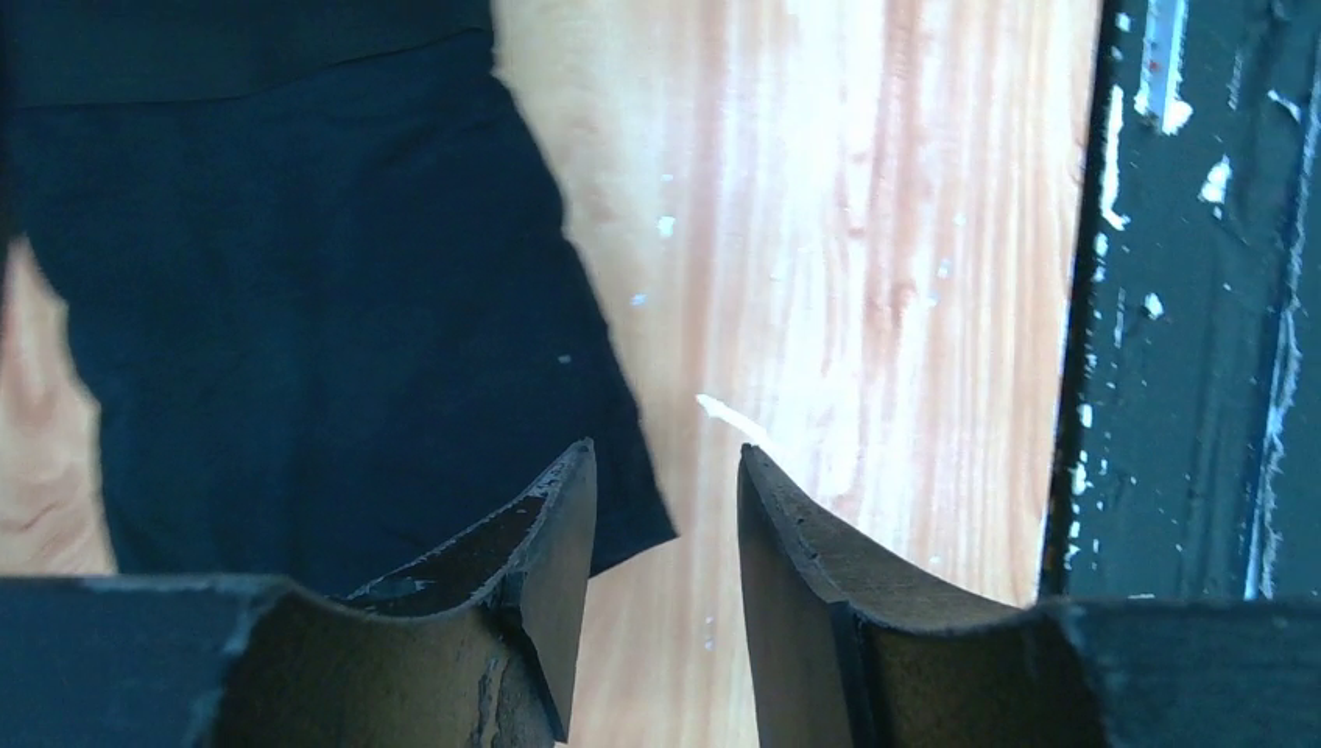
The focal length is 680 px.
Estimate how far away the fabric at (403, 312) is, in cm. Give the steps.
True size ≈ 16.4 cm
Opposite edges: (100, 402), (578, 261)
Size in pixels = sqrt((578 - 100)^2 + (402 - 261)^2) = 498 px
Distance = focal length * true size / size in pixels = 680 * 16.4 / 498 = 22.4 cm
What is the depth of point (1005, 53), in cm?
21.7
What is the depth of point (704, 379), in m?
0.232
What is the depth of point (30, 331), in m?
0.231
